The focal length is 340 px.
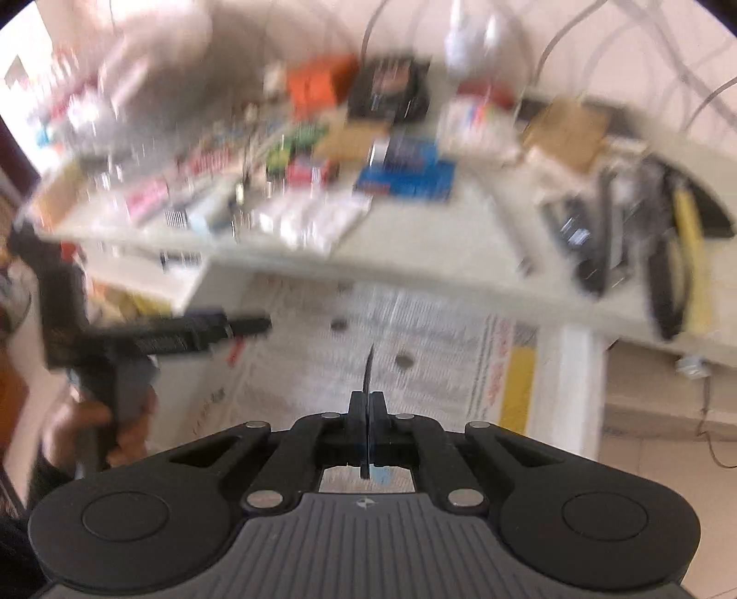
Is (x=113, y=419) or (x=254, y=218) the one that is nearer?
(x=113, y=419)

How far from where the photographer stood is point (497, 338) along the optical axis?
0.338 metres

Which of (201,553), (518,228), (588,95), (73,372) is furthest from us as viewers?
(588,95)

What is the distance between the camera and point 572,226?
23.3cm

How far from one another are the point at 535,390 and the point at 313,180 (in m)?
0.292

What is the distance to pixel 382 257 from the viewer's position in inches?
9.87

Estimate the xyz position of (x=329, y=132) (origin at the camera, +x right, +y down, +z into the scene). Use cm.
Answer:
(-4.0, -20.7, 34.1)

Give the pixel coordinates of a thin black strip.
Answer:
(367, 369)

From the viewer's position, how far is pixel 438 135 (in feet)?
1.055

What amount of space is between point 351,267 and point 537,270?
0.457ft

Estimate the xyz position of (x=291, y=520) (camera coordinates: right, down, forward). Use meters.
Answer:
(-0.013, 0.034, 0.050)

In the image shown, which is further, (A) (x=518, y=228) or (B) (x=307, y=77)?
(B) (x=307, y=77)

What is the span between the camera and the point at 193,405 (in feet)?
1.130

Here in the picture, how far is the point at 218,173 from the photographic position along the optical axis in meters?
0.340

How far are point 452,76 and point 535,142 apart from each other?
0.596 feet

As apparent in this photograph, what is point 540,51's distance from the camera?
0.998 feet

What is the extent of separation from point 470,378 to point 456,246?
140 mm

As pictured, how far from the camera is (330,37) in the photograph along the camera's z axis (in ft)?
1.244
